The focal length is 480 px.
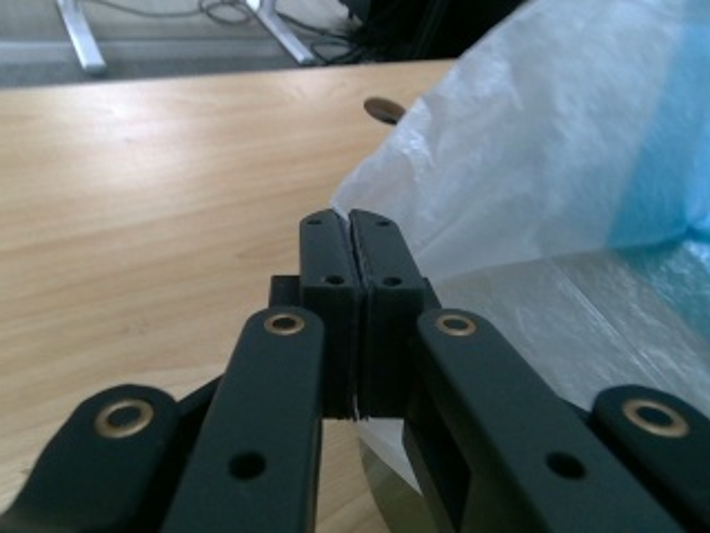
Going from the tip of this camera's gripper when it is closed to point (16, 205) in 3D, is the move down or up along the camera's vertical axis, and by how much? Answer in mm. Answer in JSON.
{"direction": "up", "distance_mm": 33}

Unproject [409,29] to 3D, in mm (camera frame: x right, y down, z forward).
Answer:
(183, -813, 1671)

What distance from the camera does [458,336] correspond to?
0.075 metres

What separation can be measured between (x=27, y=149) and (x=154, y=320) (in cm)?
16.7

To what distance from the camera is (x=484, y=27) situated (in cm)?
150.6

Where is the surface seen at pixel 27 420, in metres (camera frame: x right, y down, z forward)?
(-0.151, 0.071, 0.208)

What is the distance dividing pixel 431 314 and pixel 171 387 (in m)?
0.199

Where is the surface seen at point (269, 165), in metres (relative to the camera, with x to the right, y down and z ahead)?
(-0.069, -0.081, 0.380)

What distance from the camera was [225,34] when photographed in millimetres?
1772

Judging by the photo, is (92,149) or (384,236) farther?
(92,149)

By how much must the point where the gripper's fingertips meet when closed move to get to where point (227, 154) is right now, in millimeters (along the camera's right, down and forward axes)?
(-97, -84, 266)

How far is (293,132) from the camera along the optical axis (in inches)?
16.56

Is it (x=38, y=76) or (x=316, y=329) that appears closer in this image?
(x=316, y=329)

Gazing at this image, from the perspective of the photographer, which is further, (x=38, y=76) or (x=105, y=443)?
(x=38, y=76)

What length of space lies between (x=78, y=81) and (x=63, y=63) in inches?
3.84

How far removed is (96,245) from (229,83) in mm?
229

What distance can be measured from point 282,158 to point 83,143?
0.150m

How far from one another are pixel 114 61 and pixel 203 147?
138.9cm

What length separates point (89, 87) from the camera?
1.230 ft

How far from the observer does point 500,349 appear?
7.2 cm

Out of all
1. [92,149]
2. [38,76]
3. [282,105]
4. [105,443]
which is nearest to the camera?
[105,443]

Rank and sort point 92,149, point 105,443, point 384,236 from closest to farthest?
point 105,443 → point 384,236 → point 92,149

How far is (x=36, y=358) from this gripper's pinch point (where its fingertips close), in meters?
0.202

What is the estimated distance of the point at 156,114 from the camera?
379 mm

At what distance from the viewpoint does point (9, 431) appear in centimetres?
20.3

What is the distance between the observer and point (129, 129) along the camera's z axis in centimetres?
35.7

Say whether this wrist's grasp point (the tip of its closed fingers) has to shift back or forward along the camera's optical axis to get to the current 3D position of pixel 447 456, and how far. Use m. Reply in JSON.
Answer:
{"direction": "back", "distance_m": 0.034}
